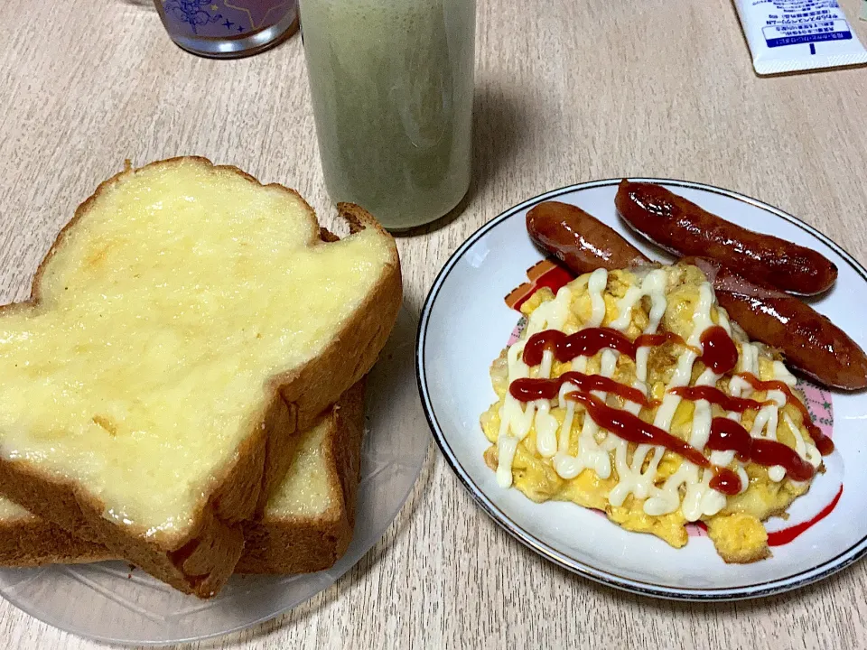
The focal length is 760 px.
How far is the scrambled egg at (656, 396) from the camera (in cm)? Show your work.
Edges: (495, 359), (823, 468)
True span ≈ 12.3 cm
Span in the image = √((823 − 495)² + (468 − 359)²) = 346 px
Distance = focal length × true span / span in the image = 760 × 12.3 / 346 = 27.0 cm
